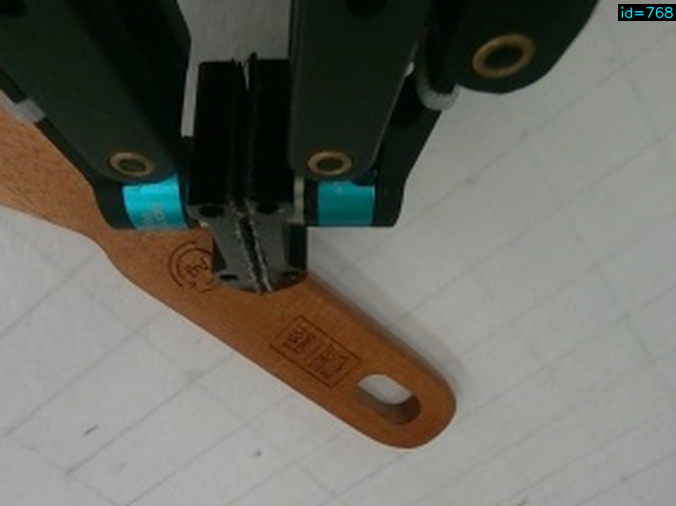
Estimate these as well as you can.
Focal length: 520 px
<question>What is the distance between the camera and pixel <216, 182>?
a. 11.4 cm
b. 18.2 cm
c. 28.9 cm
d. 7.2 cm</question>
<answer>d</answer>
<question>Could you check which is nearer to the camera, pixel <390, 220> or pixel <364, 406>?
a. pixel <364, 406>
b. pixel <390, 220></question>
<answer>b</answer>
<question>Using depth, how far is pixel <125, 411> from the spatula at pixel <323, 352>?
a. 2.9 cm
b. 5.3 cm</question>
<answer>b</answer>
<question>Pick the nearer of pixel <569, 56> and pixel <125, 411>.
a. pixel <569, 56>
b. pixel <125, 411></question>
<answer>a</answer>
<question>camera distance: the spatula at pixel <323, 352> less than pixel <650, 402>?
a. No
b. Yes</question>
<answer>b</answer>
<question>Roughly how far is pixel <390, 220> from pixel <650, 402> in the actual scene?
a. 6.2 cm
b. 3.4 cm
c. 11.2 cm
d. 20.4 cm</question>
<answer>c</answer>
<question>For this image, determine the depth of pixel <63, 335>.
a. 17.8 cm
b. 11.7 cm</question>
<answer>b</answer>
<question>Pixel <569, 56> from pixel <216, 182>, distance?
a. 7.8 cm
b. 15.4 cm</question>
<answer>a</answer>
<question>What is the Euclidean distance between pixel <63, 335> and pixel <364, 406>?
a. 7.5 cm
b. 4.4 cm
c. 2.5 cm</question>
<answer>a</answer>
